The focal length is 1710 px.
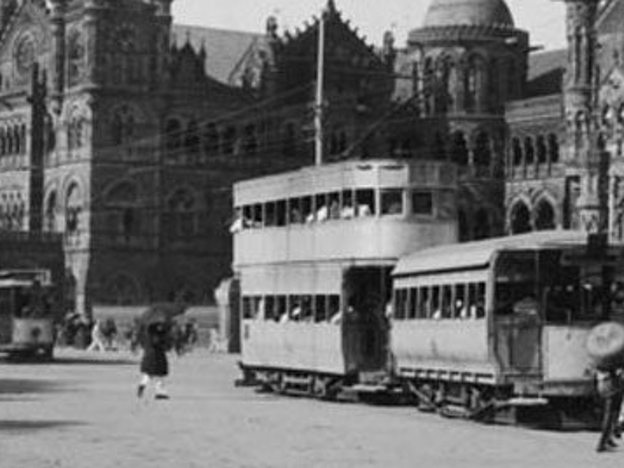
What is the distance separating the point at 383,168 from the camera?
1313 inches

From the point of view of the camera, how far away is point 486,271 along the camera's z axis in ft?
86.5

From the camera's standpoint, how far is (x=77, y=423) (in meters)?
26.5

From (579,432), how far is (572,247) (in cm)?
281

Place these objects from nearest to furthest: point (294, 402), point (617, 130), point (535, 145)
1. point (294, 402)
2. point (617, 130)
3. point (535, 145)

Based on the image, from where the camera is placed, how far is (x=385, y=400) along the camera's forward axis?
32.8 m

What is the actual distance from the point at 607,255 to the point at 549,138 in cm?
5005

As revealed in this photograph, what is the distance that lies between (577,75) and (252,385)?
3177 cm

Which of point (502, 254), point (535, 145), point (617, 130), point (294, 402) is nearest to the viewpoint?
point (502, 254)

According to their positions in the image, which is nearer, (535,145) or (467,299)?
(467,299)

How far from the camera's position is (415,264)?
29875 millimetres

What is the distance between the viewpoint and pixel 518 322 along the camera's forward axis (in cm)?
2597

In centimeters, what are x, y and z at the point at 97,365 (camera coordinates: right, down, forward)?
(-664, 408, 5378)

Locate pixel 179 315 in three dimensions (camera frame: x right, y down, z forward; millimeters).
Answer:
(-5682, 3486, 74261)

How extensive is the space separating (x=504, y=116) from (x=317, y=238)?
4471cm

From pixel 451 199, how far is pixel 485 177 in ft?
148

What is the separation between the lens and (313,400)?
33.5m

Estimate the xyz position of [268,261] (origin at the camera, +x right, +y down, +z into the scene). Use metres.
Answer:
(-0.94, 0.59, 37.47)

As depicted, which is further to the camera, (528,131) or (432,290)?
(528,131)

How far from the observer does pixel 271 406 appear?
31.4m

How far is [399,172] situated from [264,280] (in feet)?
18.2

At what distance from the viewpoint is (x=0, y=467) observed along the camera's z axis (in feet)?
63.8

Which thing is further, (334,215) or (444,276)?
(334,215)
